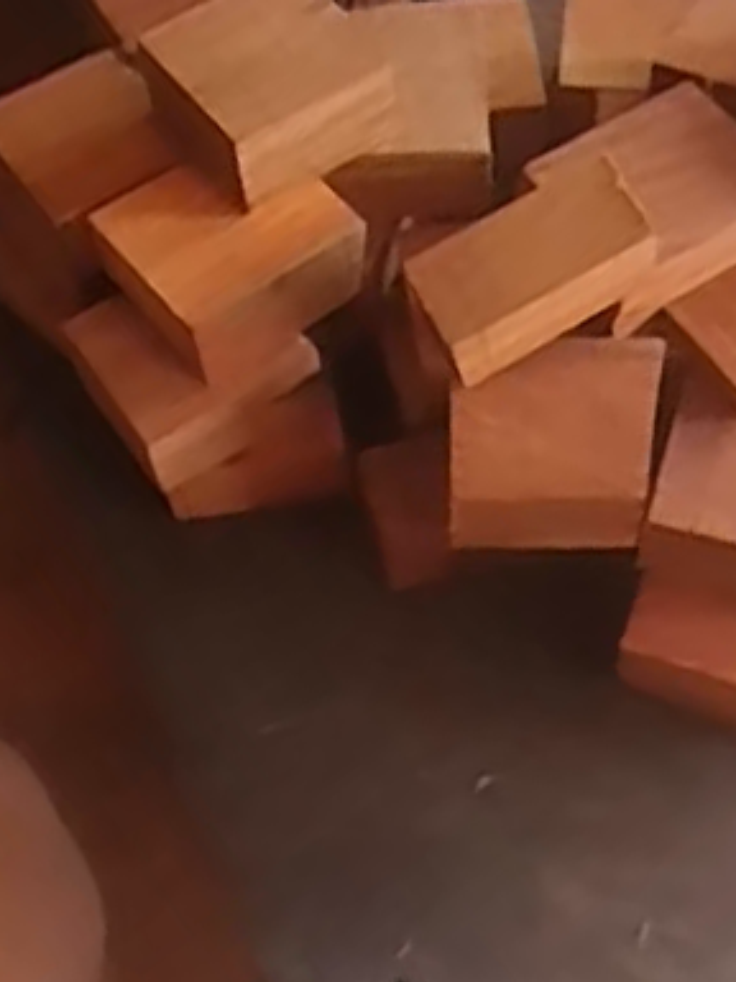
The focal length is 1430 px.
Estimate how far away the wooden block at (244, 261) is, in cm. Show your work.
Edges: (136, 306), (336, 194)
True size ~ 6.8 cm
Size in the image = sqrt((336 - 136)**2 + (306 - 194)**2) = 229 px
Distance from the camera = focal length * true size / size in the image = 1430 * 6.8 / 229 = 42.5 cm
